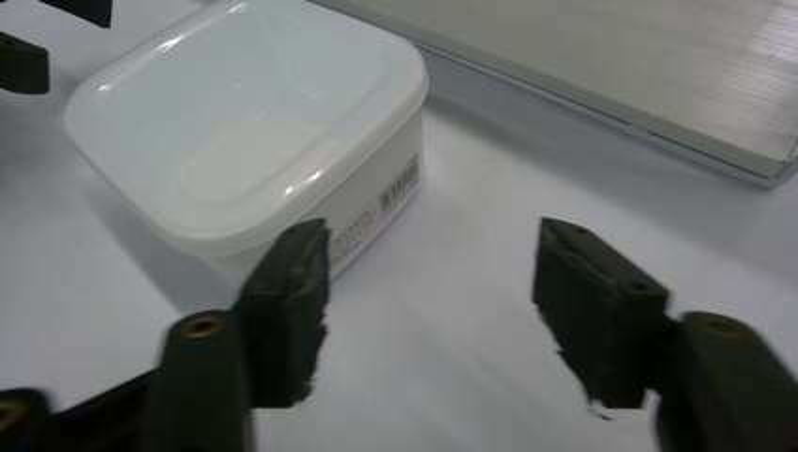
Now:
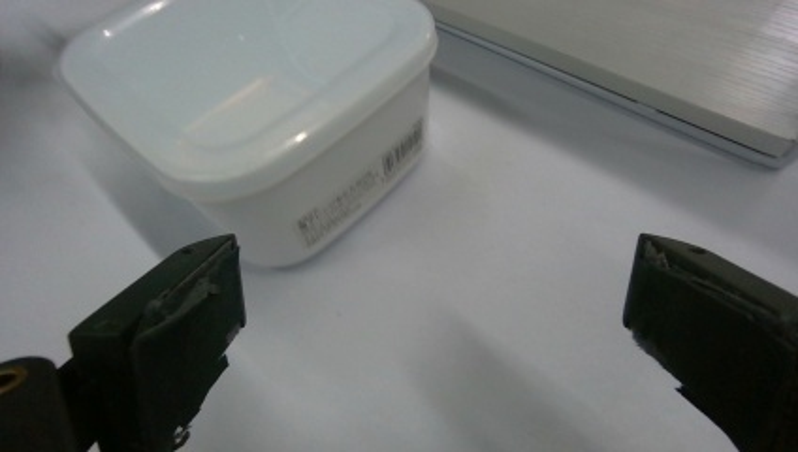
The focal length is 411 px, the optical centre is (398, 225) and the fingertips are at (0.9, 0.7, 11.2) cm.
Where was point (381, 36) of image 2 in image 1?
[374, 79]
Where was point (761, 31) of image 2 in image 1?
[750, 48]
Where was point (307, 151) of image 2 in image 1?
[309, 200]
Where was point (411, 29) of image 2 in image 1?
[403, 70]
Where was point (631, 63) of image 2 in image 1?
[621, 85]
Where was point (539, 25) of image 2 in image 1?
[530, 48]
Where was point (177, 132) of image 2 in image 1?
[179, 186]
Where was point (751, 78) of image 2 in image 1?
[741, 97]
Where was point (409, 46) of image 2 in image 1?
[402, 88]
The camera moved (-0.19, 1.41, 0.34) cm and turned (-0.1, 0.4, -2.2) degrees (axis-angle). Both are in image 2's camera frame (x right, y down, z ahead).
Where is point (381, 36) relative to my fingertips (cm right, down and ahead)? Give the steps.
Match in image 1: (374, 79)
Lens distortion: small
Without the rotation = (374, 79) rotated by (0.1, -0.4, 2.2) degrees = (377, 77)
Parallax in y = 77 − 36 = 41 px
Pixels from centre = 77 − 225 = -148 px
Depth = (focal length × move down − pixels from centre × move ahead) ÷ parallax = (411 × 1.41 − (-148) × 0.34) ÷ 41 = (579.51 − (-50.32)) ÷ 41 = 629.83 ÷ 41 = 15.4 cm
Right of the camera = (x − centre x) × depth ÷ focal length = (381 − 398) × 15.4 ÷ 411 = -0.6 cm
Down from the camera = (y − centre y) × depth ÷ focal length = (36 − 225) × 15.4 ÷ 411 = -7.1 cm
From the fingertips = (right, down, depth) − fingertips = (-0.6, -7.1, 15.4) − (0.9, 0.7, 11.2) = (-1.5, -7.8, 4.2) cm
Between the fingers? no
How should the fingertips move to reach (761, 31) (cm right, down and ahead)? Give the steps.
Match in image 1: (750, 48)
Lens distortion: small
Without the rotation = (750, 48) rotated by (0.1, -0.4, 2.2) degrees = (752, 62)
Parallax in y = 62 − 31 = 31 px
Pixels from centre = 62 − 225 = -163 px
Depth = (focal length × move down − pixels from centre × move ahead) ÷ parallax = (411 × 1.41 − (-163) × 0.34) ÷ 31 = (579.51 − (-55.42)) ÷ 31 = 634.93 ÷ 31 = 20.5 cm
Right of the camera ≈ 18.3 cm
Down from the camera ≈ -9.8 cm
From the fingertips = (right, down, depth) − fingertips = (18.3, -9.8, 20.5) − (0.9, 0.7, 11.2) = (17.4, -10.5, 9.3) cm
Between the fingers? no
